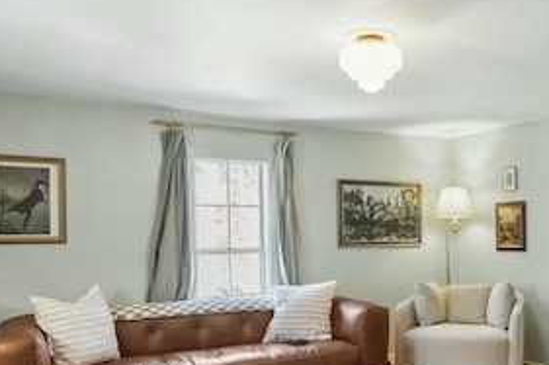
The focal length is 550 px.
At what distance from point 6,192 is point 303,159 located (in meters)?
2.26

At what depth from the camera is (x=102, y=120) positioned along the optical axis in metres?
4.59

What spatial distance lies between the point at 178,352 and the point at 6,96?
2.13 meters

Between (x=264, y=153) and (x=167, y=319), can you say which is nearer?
(x=167, y=319)

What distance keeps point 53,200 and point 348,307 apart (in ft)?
7.42

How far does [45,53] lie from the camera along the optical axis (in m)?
3.43

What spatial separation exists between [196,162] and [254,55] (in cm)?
179

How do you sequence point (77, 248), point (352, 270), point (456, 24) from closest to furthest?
point (456, 24)
point (77, 248)
point (352, 270)

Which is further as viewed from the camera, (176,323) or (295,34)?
(176,323)

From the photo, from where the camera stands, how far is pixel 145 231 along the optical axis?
460 centimetres

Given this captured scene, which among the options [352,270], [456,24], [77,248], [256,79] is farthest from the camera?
[352,270]

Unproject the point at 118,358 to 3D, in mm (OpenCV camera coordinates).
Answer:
(-1005, 1190, 3867)

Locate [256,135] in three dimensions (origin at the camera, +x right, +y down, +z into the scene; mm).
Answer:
(-110, -393, 5038)

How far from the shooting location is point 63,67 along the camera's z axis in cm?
368

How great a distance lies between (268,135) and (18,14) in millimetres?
2456

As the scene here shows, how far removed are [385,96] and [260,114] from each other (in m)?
1.14

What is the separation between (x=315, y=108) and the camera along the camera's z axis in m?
4.48

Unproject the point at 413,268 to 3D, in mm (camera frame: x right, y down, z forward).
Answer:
(1428, 881, 5417)

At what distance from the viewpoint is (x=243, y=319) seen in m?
4.36

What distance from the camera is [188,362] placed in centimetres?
367

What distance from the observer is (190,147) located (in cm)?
482

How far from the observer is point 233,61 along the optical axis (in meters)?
3.39

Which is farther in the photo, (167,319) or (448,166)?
(448,166)
